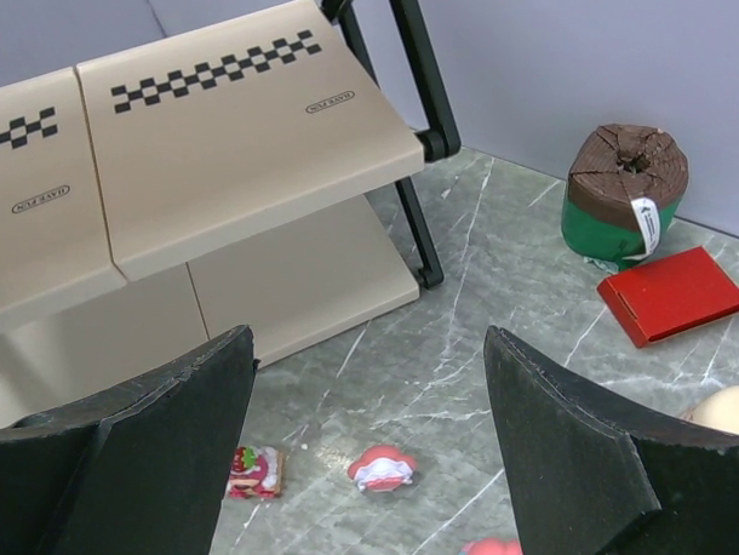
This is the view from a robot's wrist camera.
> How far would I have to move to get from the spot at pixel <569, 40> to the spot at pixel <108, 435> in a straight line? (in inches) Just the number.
22.1
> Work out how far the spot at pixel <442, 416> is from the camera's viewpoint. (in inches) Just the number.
18.8
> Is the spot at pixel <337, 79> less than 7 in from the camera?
No
